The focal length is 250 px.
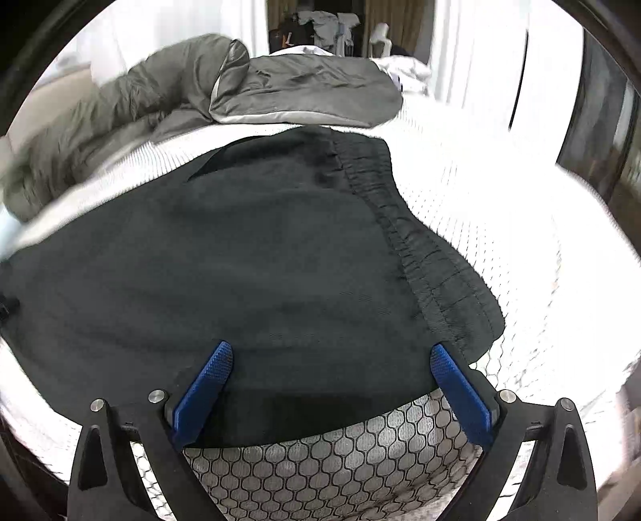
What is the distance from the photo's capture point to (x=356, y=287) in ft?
0.46

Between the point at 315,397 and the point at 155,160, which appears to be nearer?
the point at 315,397

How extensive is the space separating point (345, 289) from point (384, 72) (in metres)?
0.95

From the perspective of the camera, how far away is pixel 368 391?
0.11m

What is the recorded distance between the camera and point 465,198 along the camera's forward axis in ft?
0.81

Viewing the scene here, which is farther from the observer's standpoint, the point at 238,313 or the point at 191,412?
the point at 238,313

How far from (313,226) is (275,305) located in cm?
6.0

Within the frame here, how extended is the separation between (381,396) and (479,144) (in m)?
0.52

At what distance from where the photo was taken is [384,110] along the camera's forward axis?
0.48m

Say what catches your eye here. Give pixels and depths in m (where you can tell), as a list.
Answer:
- white honeycomb-pattern mattress cover (332, 469)
- pants (240, 257): 0.144 m

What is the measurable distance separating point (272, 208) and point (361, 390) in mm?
129

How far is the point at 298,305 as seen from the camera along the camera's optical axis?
13.1 centimetres

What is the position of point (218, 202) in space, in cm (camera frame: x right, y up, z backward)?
(-8.1, 5.1, -16.3)

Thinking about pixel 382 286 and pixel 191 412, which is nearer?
pixel 191 412

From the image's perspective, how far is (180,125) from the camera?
0.49 meters

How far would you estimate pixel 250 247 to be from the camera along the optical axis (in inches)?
5.87

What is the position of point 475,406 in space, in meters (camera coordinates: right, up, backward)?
(0.049, -0.045, -0.063)

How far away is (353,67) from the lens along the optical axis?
662 mm
